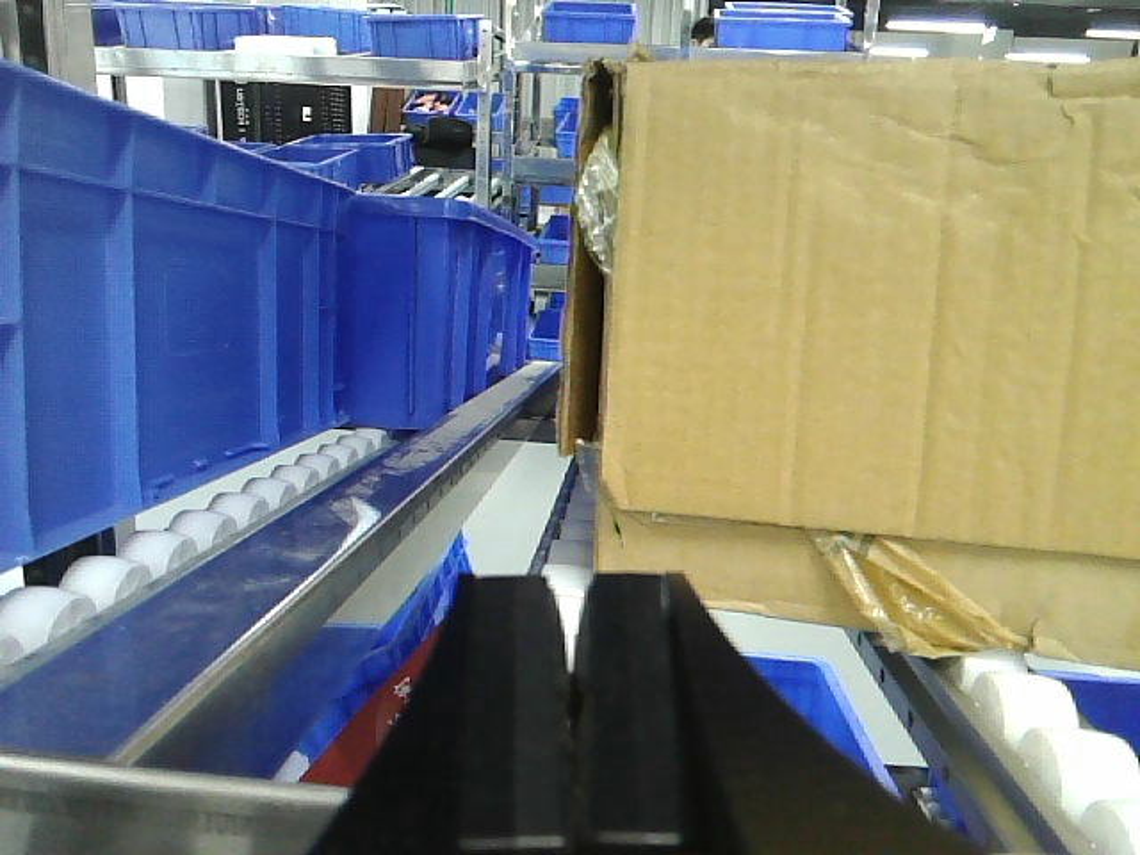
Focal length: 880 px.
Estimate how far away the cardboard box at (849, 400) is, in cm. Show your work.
True size ≈ 19.0 cm
Edge pixels: (849, 63), (849, 624)
Size in pixels = 624 - 63 = 561 px
Depth = focal length × true size / size in pixels = 880 × 19.0 / 561 = 29.8 cm
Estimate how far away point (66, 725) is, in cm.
17.3
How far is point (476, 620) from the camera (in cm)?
10.1
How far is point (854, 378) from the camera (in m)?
0.292
